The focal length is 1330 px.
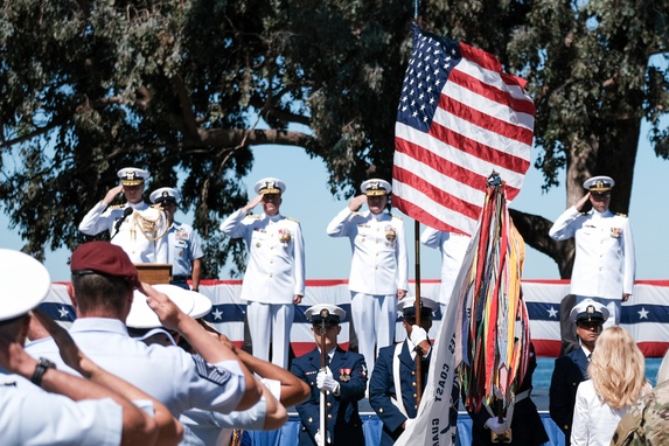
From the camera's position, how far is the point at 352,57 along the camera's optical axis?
58.6 feet

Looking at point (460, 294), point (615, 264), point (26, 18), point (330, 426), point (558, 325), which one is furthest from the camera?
point (26, 18)

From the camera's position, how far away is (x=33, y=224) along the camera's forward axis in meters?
20.3

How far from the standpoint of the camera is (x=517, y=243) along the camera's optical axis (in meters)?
8.11

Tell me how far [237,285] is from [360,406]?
284 cm

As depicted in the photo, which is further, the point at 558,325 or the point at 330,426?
the point at 558,325

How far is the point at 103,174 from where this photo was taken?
66.4ft

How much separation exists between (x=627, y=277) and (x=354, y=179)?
6580mm

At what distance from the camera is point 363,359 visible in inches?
394

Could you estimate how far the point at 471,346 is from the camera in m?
7.82

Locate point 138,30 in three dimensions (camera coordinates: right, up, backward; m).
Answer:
(-2.69, 2.64, -18.52)

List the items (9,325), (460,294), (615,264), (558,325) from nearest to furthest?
(9,325)
(460,294)
(615,264)
(558,325)

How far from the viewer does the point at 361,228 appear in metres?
12.8

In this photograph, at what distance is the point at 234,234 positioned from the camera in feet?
42.5

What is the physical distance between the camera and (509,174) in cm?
840

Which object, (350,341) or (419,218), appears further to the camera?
(350,341)

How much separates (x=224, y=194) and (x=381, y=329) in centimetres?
856

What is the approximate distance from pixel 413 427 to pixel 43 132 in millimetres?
13446

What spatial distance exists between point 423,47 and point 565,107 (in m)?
8.56

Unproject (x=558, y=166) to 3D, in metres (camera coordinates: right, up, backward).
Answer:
(3.15, 0.80, -18.54)

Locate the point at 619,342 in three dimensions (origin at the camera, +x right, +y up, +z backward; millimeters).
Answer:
(1644, -691, -7570)

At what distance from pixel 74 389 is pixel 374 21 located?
1530 cm

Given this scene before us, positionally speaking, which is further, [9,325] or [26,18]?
[26,18]
